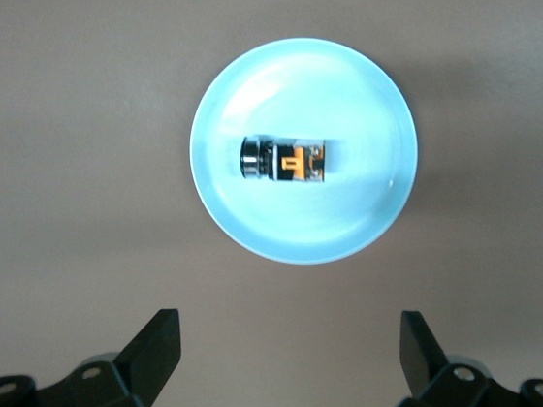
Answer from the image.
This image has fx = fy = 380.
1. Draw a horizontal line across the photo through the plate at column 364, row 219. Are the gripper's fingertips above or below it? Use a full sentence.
The gripper's fingertips appear below the plate at column 364, row 219 in the photo.
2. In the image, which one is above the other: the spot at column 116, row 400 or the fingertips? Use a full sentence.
The fingertips appear above the spot at column 116, row 400 in the image.
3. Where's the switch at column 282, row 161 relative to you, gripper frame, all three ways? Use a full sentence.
The hand-frame displacement from the fingertips to the switch at column 282, row 161 is 1.4 centimeters left, 7.2 centimeters up and 13.3 centimeters forward.
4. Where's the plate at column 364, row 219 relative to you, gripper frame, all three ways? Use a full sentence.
The hand-frame displacement from the fingertips to the plate at column 364, row 219 is 5.5 centimeters right, 2.1 centimeters up and 17.0 centimeters forward.
